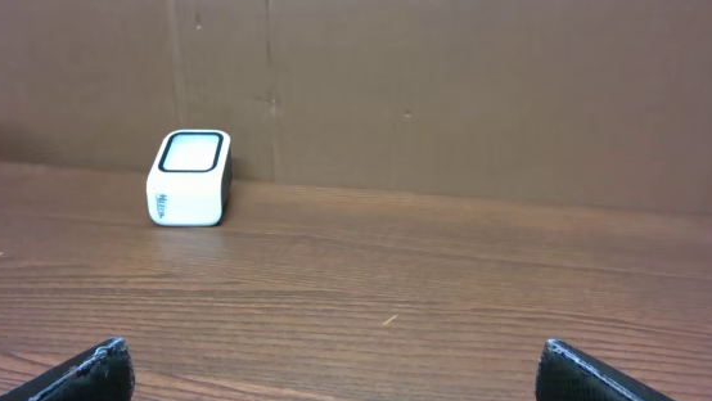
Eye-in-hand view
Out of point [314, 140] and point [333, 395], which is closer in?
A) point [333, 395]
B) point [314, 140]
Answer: A
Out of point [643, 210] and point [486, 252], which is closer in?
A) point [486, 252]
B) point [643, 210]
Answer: A
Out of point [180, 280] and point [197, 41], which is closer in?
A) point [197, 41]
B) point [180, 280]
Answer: B
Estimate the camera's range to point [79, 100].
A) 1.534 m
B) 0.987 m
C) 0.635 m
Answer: C
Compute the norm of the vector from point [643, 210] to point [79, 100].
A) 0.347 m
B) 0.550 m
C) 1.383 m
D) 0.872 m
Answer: D
